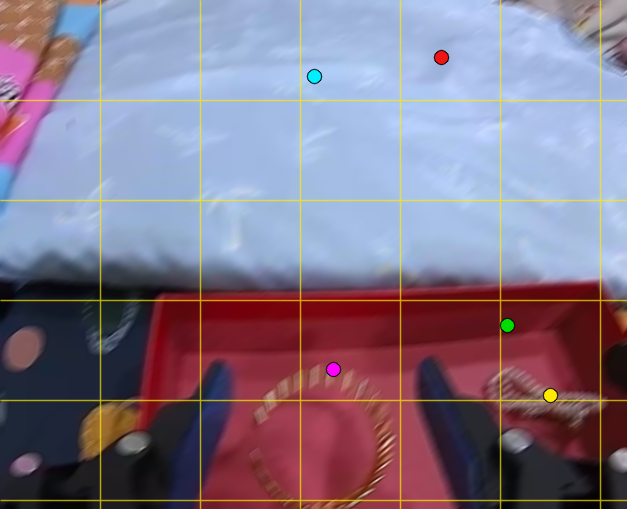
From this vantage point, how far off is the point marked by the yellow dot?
Roughly 17.4 centimetres
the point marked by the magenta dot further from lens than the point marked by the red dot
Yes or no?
No
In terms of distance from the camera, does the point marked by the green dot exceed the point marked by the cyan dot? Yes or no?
No
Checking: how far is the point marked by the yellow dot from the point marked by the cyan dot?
Roughly 31.8 centimetres
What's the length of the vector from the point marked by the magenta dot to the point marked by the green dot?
Roughly 10.2 centimetres
